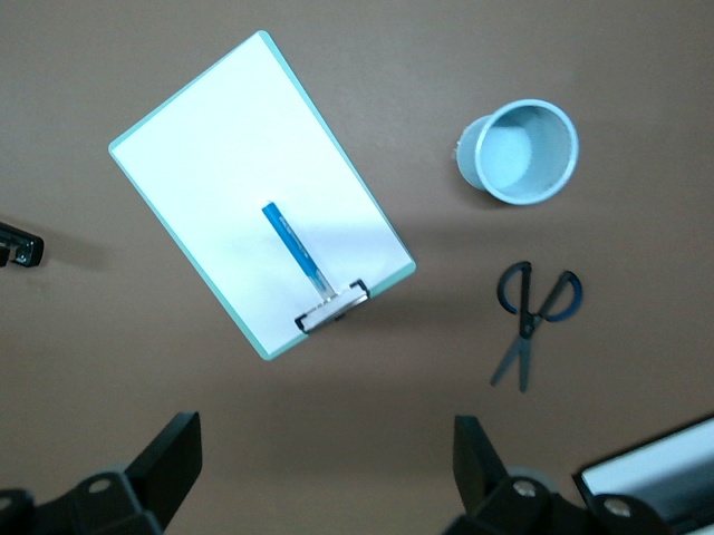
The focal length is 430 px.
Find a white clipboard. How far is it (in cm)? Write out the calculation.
Location: (251, 184)
Endpoints: (184, 88), (348, 309)
Span in pixels = √((348 - 184)² + (309 - 88)²) = 275 px
Physical span ≈ 30.6 cm
Depth = focal length · physical span / span in pixels = 430 · 30.6 / 275 = 47.8 cm
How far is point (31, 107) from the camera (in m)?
0.477
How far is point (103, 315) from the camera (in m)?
0.532
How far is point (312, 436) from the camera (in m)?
0.560
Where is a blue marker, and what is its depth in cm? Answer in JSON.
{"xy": [296, 251], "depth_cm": 49.0}
